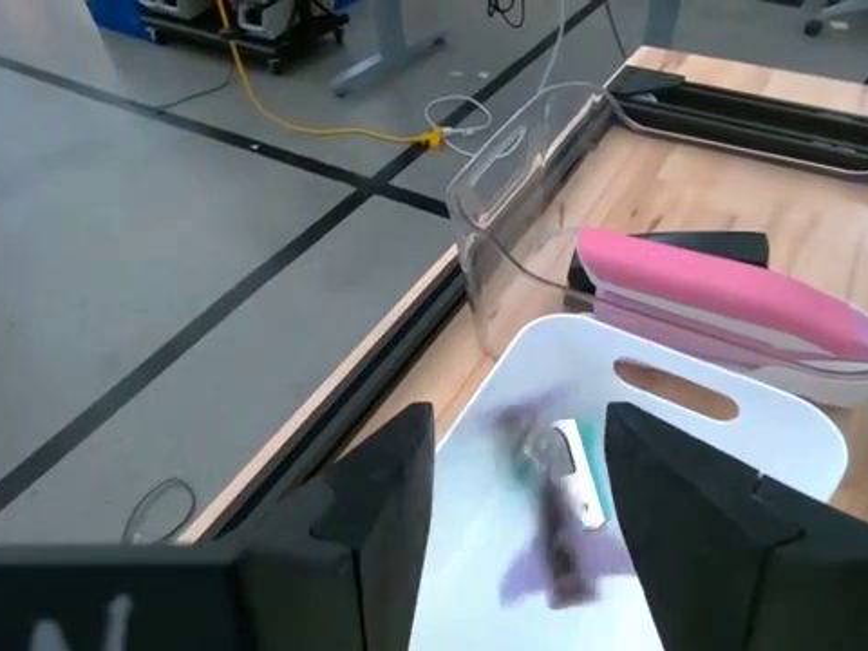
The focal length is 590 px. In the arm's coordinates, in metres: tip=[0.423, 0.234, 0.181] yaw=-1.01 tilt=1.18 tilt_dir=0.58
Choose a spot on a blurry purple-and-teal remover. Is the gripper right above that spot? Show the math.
Blurry purple-and-teal remover: pixel (548, 516)
Spot straight below the gripper: below the picture
Gap right in the picture ≈ 0.018 m
Gap up in the picture ≈ 0.082 m
Picture right, in the arm's axes = (cos(yaw), sin(yaw)) = (cos(-1.01), sin(-1.01)) = (0.532, -0.847)
Picture up, in the arm's axes = (-sin(yaw), cos(yaw)) = (0.847, 0.532)
Move = gap right * picture right + gap up * picture up = 0.018 * (0.532, -0.847) + 0.082 * (0.847, 0.532) = (0.079, 0.028) m
Target = tip + move = (0.423, 0.234) + (0.079, 0.028) = (0.502, 0.262) m
Length of the move = sqrt(0.079^2 + 0.028^2) = 0.084 m
Lined up (within 0.02 m)? 0.084 >= 0.02, so no
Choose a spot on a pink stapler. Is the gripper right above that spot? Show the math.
Pink stapler: pixel (733, 295)
Spot straight below the gripper: below the picture
Gap right in the picture ≈ 0.118 m
Gap up in the picture ≈ 0.165 m
Picture right, in the arm's axes = (cos(yaw), sin(yaw)) = (cos(-1.01), sin(-1.01)) = (0.532, -0.847)
Picture up, in the arm's axes = (-sin(yaw), cos(yaw)) = (0.847, 0.532)
Move = gap right * picture right + gap up * picture up = 0.118 * (0.532, -0.847) + 0.165 * (0.847, 0.532) = (0.203, -0.012) m
Target = tip + move = (0.423, 0.234) + (0.203, -0.012) = (0.626, 0.222) m
Length of the move = sqrt(0.203^2 + (-0.012)^2) = 0.203 m
Lined up (within 0.02 m)? 0.203 >= 0.02, so no
